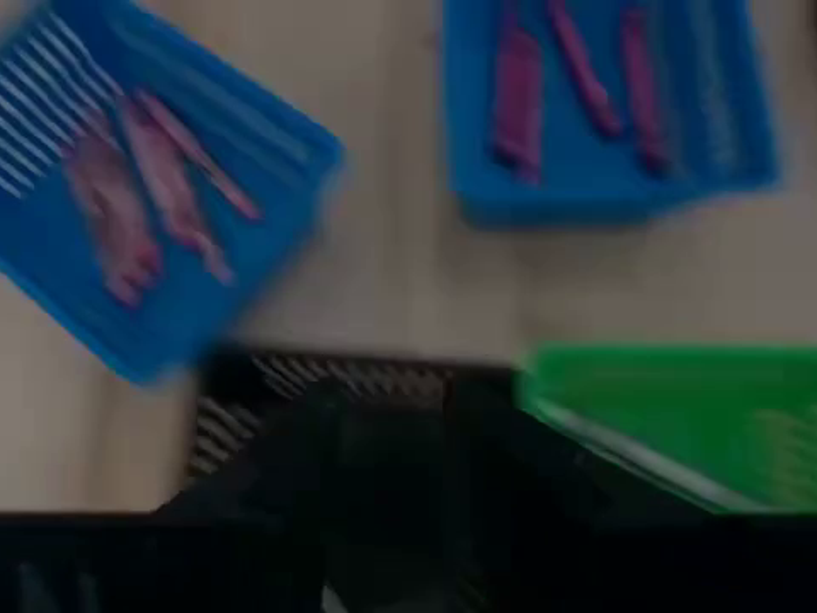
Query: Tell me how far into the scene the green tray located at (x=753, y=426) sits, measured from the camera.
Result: 22 centimetres
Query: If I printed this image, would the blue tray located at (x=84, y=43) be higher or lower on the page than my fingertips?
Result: higher
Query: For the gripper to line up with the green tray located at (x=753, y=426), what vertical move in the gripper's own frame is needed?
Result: 6 centimetres down
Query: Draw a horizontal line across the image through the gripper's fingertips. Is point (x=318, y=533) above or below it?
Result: below
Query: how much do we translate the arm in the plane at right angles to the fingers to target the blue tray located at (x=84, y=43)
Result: 13 centimetres to the left, then 8 centimetres up
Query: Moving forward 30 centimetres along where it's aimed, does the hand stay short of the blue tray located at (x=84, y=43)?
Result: no
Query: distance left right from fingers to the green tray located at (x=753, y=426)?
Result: 15 centimetres to the right
